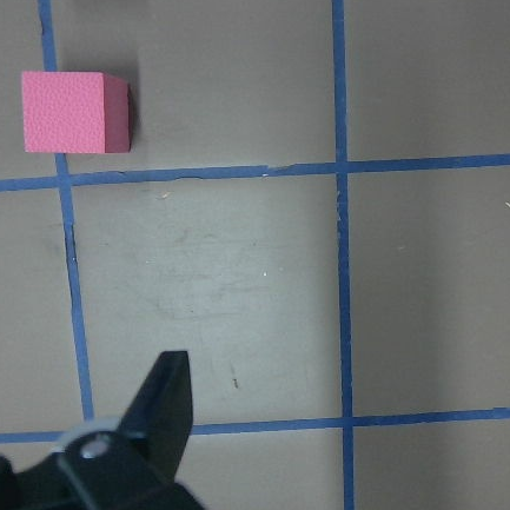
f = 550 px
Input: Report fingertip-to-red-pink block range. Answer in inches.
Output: 13.2 in
